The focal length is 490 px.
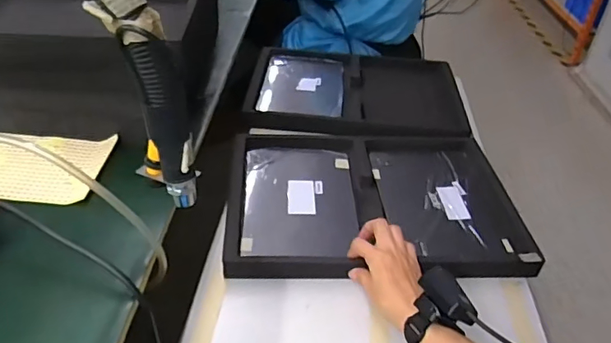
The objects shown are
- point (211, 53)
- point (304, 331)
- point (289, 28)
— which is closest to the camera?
point (304, 331)

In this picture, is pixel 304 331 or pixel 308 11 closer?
pixel 304 331

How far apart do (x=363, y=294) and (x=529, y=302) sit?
0.223 meters

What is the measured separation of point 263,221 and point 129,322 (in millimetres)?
283

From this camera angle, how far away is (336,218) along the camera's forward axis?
2.365 ft

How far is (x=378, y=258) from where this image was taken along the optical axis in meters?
0.587

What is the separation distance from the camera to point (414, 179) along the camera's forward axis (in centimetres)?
80.9

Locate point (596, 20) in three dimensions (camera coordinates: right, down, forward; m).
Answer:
(1.402, -0.727, 2.365)

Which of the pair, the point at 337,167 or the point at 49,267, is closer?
the point at 49,267

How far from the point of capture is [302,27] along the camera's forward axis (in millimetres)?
1433

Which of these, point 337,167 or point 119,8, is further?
point 337,167

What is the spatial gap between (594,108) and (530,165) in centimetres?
81.2

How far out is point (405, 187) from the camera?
789mm

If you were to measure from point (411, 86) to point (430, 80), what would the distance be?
0.043 meters

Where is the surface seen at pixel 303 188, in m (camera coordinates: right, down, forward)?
(-0.002, 0.026, 0.769)

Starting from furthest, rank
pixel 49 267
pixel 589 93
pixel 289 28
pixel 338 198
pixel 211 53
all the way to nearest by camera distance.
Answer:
pixel 589 93, pixel 289 28, pixel 211 53, pixel 338 198, pixel 49 267

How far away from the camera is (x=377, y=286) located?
571mm

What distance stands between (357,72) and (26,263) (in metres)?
0.784

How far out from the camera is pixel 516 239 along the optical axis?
2.306 ft

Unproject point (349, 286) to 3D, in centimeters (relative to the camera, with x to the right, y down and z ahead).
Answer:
(5.6, 14.9, 63.5)

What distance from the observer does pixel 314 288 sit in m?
0.635

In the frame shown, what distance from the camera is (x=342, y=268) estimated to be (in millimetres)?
649

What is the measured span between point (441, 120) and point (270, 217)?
1.498 feet
